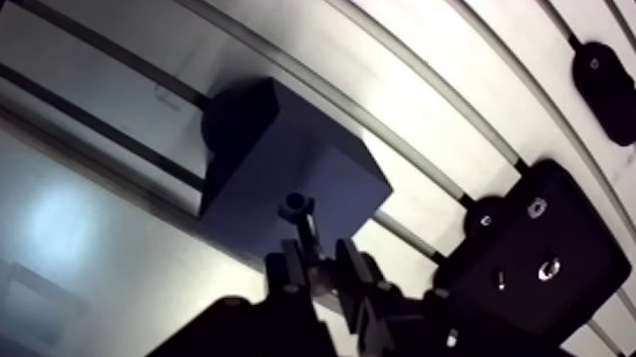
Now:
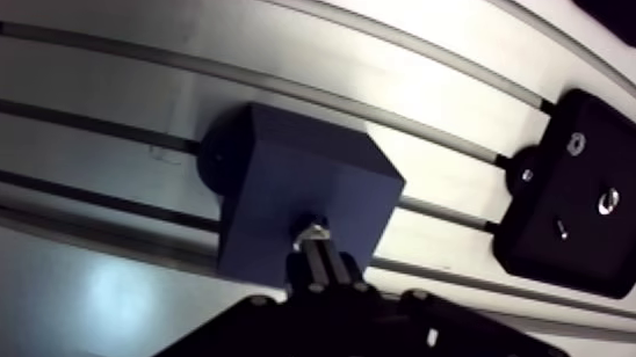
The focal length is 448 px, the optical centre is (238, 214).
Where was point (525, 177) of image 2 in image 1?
[483, 222]
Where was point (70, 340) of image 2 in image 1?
[13, 251]
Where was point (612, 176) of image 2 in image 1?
[558, 248]
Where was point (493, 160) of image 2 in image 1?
[459, 198]
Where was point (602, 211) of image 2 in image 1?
[541, 276]
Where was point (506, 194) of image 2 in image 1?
[461, 231]
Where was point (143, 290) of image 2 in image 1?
[102, 219]
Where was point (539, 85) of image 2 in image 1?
[520, 145]
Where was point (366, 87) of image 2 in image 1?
[369, 95]
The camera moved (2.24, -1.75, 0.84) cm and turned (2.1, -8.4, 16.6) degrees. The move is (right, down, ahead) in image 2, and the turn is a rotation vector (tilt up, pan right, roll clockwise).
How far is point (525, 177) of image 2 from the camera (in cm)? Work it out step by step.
Same point in image 1: (483, 222)
Lens distortion: too large to triangulate
Estimated depth ≈ 26.3 cm
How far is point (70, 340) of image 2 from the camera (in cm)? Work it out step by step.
Same point in image 1: (13, 251)
Lens distortion: too large to triangulate
Estimated depth ≈ 32.8 cm
